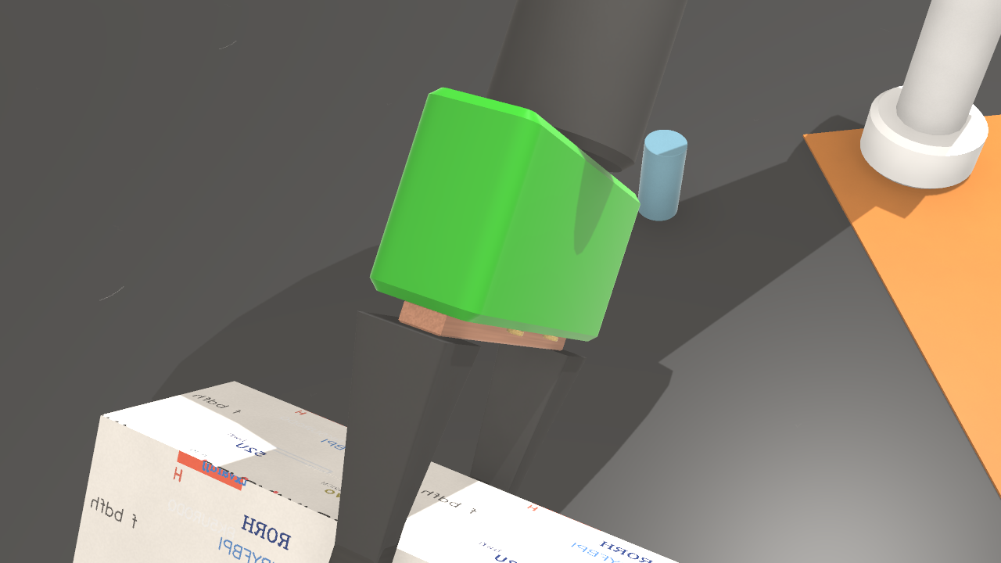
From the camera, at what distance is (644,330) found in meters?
0.587

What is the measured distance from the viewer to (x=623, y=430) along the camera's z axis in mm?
540

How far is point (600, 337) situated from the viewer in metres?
0.584

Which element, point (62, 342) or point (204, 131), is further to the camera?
point (204, 131)

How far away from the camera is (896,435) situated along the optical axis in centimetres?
53.6

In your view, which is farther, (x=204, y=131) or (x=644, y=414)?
(x=204, y=131)

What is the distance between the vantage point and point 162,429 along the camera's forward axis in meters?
0.313

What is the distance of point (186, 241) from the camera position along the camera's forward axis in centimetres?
64.1

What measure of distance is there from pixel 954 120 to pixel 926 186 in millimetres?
45

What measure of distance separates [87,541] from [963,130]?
564 mm

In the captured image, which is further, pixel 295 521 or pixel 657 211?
pixel 657 211

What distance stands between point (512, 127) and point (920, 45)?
46.4 cm

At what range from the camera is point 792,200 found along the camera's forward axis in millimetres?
661

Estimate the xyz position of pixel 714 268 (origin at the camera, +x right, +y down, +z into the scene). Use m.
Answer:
(0.129, -0.008, 0.620)

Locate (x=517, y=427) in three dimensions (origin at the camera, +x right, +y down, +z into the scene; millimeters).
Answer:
(6, 50, 349)

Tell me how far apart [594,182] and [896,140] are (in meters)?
0.414

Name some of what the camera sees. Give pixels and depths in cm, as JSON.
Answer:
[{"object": "cylinder", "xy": [661, 174], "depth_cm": 62.1}]

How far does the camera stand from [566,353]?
35.5cm
